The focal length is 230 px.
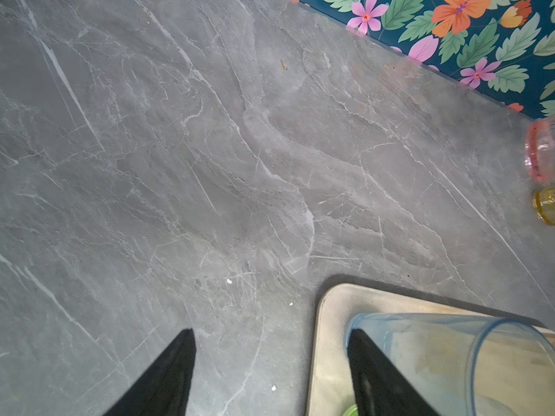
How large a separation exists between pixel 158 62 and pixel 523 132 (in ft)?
2.105

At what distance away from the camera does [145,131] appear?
253mm

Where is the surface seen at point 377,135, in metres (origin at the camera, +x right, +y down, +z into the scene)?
(0.148, -0.100, 0.348)

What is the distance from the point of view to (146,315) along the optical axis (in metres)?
0.211

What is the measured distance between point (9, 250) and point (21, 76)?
0.164 metres

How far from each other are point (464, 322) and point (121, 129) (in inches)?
13.17

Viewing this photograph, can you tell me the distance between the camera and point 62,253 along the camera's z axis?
0.672ft

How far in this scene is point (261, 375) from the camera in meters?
0.225

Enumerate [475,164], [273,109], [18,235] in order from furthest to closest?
[475,164] > [273,109] > [18,235]

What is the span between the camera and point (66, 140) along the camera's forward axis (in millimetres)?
229

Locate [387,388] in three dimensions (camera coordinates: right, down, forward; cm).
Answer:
(3.0, 4.7, 6.4)

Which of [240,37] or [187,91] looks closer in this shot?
[187,91]

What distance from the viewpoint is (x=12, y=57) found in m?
0.234

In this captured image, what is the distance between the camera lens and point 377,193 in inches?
12.60

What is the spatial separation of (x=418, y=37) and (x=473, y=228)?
1.050 feet

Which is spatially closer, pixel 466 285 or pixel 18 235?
pixel 18 235

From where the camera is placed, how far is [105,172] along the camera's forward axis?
231mm
